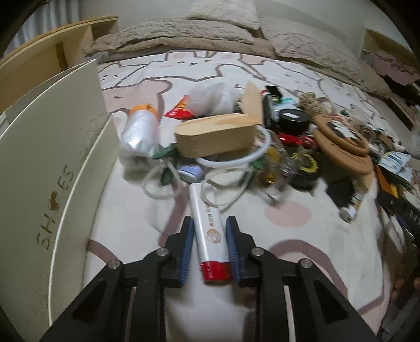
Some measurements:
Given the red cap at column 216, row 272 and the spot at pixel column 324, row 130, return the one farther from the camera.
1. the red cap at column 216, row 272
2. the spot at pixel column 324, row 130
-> 2
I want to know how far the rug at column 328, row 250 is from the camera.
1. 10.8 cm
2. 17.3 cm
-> 1
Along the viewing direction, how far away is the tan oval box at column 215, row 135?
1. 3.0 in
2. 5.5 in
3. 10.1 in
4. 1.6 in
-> 2
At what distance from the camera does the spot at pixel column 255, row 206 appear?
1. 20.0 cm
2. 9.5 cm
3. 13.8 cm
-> 3
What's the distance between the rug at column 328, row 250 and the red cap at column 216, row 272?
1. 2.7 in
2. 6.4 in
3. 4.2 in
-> 3
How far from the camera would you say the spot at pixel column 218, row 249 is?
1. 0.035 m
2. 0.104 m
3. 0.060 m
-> 2
